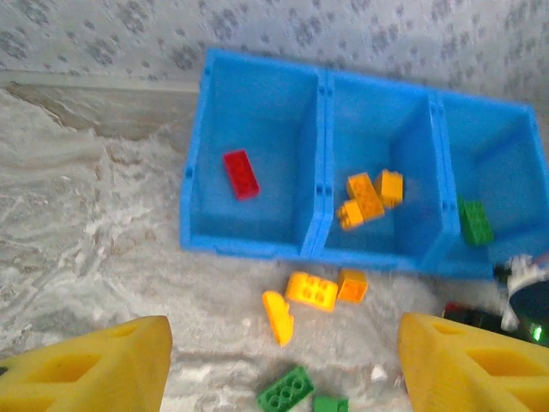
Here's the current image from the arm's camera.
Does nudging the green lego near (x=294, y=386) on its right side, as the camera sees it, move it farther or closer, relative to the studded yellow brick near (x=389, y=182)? Farther.
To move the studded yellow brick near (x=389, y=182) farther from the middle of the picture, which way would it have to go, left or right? Right.
